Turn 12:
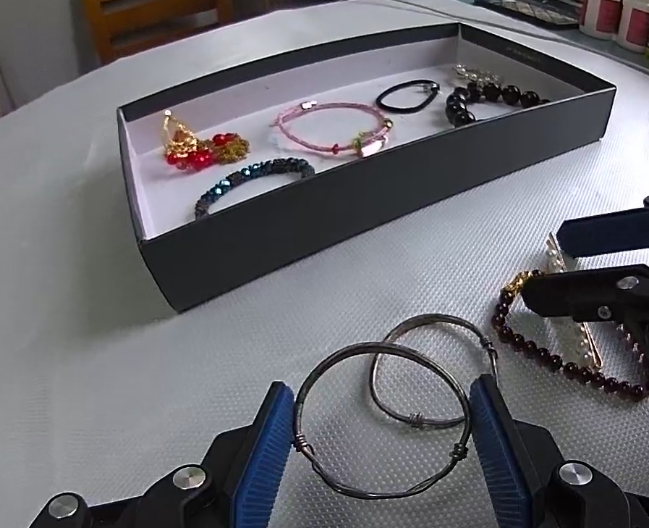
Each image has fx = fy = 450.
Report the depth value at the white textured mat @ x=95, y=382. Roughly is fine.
16 centimeters

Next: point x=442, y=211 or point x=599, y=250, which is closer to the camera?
point x=599, y=250

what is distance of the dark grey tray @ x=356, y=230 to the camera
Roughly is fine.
20 centimeters

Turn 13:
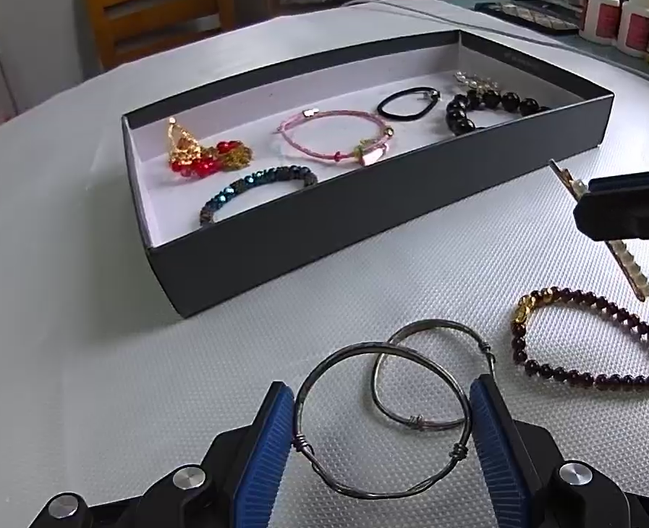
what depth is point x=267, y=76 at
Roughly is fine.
31 centimeters

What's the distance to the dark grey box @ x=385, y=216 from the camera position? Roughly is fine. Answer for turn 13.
21 centimeters

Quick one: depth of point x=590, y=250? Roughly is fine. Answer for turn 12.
17 centimeters

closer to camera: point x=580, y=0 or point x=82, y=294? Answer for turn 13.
point x=82, y=294

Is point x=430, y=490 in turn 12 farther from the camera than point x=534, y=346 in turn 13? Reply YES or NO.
NO

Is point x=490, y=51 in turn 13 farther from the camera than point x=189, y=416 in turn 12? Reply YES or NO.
YES

